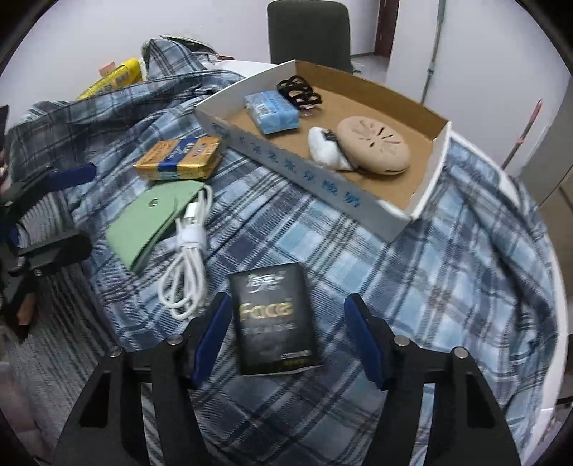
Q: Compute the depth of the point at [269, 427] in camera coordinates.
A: That's 0.100 m.
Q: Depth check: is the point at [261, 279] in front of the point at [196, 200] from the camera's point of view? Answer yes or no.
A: yes
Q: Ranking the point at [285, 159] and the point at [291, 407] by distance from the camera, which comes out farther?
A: The point at [285, 159] sits farther back.
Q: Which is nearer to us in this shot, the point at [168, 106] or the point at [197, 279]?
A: Should be the point at [197, 279].
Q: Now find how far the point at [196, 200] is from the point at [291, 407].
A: That's roughly 0.170 m.
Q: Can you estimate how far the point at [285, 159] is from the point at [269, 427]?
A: I'd say 0.193 m.
